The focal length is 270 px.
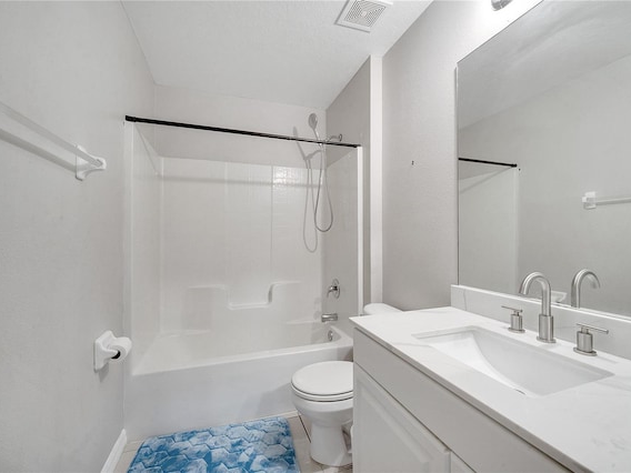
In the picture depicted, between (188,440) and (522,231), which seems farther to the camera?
(188,440)

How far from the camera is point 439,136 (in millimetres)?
1346

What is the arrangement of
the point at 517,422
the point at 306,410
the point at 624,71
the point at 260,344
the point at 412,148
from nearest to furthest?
1. the point at 517,422
2. the point at 624,71
3. the point at 306,410
4. the point at 412,148
5. the point at 260,344

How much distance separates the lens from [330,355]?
5.91ft

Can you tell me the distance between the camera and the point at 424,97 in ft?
4.74

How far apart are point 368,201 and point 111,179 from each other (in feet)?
4.75

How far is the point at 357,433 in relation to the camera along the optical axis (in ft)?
3.27

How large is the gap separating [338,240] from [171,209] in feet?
4.64

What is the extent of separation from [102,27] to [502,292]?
6.75 ft

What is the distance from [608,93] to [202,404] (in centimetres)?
220

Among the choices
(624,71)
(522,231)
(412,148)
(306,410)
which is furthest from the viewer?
(412,148)

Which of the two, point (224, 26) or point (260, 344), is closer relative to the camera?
point (224, 26)

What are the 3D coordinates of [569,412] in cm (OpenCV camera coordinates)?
(46, 31, 46)

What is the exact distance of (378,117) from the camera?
1856mm

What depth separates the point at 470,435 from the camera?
1.76 ft

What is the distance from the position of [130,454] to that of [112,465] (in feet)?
0.40

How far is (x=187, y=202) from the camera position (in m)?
2.40

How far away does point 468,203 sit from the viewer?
1204 mm

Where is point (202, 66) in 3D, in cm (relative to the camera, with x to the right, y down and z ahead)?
(-81, -125, 206)

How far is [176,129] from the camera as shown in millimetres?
2408

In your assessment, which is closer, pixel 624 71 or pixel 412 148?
pixel 624 71

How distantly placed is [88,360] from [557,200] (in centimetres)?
183

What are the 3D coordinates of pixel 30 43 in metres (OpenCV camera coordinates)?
(-0.79, -0.54, 0.82)
